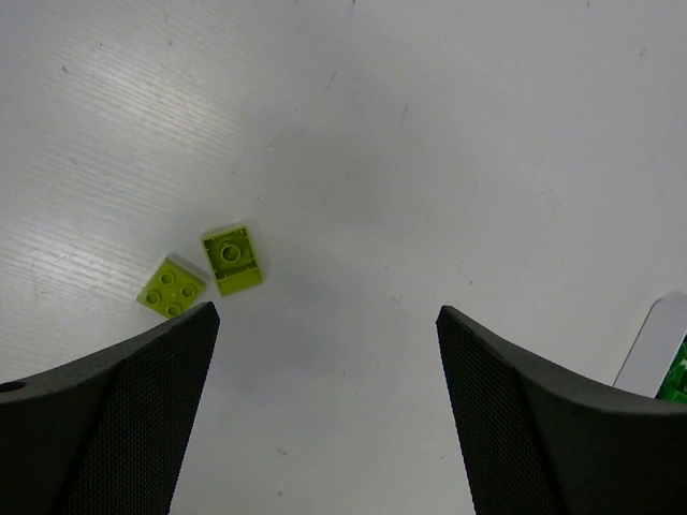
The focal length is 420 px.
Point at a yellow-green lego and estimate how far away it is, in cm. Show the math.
Location: (173, 290)
Edges: (156, 312), (187, 270)
Apparent size = √((187 - 156)² + (312 - 270)²) = 52 px
Physical size ≈ 3.5 cm
Distance from the camera = focal length × physical size / apparent size = 420 × 3.5 / 52 = 28.3 cm
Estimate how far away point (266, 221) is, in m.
0.31
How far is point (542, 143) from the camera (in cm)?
38.0
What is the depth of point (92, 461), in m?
0.08
